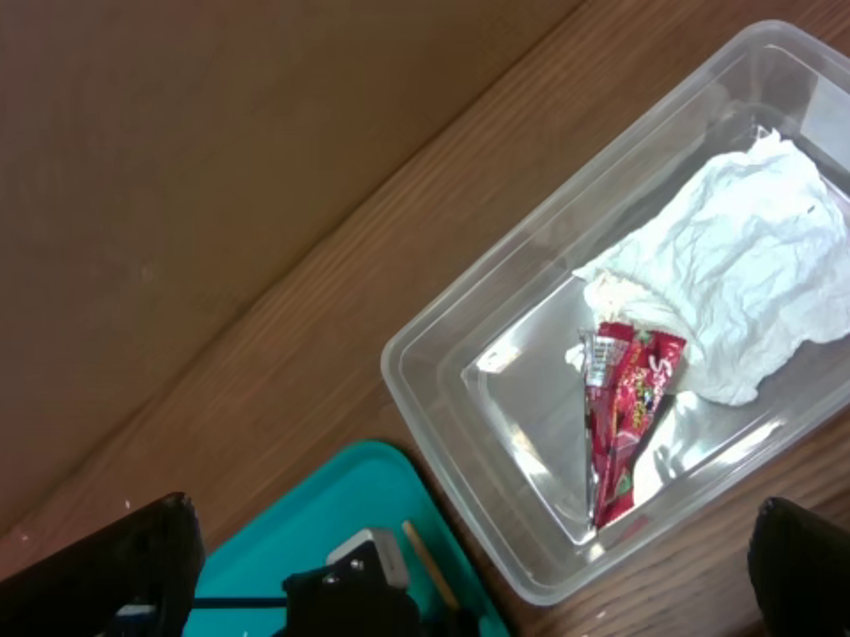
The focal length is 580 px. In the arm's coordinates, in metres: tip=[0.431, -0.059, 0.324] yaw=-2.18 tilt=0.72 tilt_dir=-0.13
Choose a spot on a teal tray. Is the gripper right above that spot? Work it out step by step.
Teal tray: at (365, 492)
Spot straight below the gripper: (656, 455)
Gap right in the image ~ -0.235 m
Gap up in the image ~ -0.036 m
Image right, in the arm's axes = (cos(yaw), sin(yaw)) = (cos(-2.18), sin(-2.18)) = (-0.572, -0.820)
Image up, in the arm's axes = (-sin(yaw), cos(yaw)) = (0.820, -0.572)
Move = gap right * image right + gap up * image up = -0.235 * (-0.572, -0.820) + (-0.036) * (0.820, -0.572) = (0.105, 0.213) m
Target = tip + move = (0.431, -0.059) + (0.105, 0.213) = (0.536, 0.154) m
Length of the move = sqrt(0.105**2 + 0.213**2) = 0.237 m
Lined up (within 0.02 m)? 0.237 >= 0.02, so no
